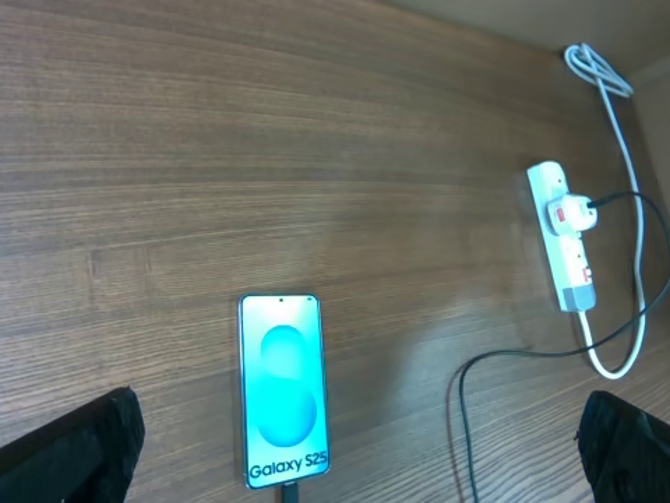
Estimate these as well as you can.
which one is more distant the spot at <272, 66> or the spot at <462, 235>
The spot at <462, 235>.
I wonder if the spot at <390, 291> is further away from the camera than the spot at <59, 241>.
Yes.
How far into the scene is the spot at <286, 224>, counting from the camera?
~407 millimeters.
Guess how far the spot at <24, 457> is from the lens.
~67 millimeters.
Please report the distance between the lens and the spot at <140, 477>.
~309 millimeters.
How far does the spot at <272, 66> sit from the spot at <24, 457>?
~427 millimeters.
